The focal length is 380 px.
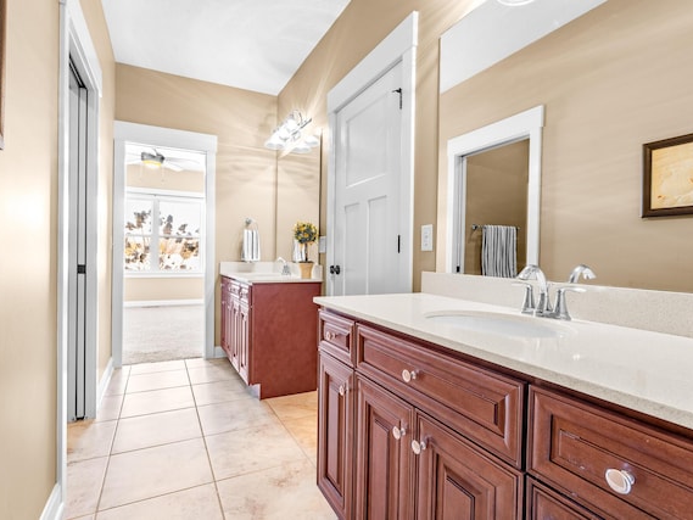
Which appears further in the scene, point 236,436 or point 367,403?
point 236,436

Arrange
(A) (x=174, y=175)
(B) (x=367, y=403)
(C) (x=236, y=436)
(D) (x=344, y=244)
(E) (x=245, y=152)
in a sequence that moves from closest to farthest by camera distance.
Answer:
(B) (x=367, y=403) < (C) (x=236, y=436) < (D) (x=344, y=244) < (E) (x=245, y=152) < (A) (x=174, y=175)

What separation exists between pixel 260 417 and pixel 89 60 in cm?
230

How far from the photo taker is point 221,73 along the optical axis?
11.3 ft

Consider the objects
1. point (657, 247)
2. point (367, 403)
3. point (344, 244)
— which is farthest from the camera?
point (344, 244)

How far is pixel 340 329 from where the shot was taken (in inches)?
54.6

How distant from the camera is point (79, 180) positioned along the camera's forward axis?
2263 mm

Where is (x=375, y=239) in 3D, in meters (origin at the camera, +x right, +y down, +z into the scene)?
(0.17, -0.12, 2.21)

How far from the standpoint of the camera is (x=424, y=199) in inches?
71.7

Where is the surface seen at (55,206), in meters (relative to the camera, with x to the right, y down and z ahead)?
(-1.14, -0.21, 1.43)

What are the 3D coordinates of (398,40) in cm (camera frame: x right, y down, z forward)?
(27, -113, 194)

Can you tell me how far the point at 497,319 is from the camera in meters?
1.23

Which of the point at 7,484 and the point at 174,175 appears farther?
the point at 174,175

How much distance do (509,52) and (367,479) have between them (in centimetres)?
158

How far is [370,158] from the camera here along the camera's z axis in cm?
226

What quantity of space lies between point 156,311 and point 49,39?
5762 millimetres

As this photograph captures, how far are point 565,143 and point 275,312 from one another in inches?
78.3

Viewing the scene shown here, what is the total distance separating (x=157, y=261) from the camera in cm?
688

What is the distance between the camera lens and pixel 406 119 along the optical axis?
74.6 inches

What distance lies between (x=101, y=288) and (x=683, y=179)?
3119 millimetres

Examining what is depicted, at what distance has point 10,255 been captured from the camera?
1034 mm

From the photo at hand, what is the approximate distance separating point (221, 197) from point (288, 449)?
251 cm
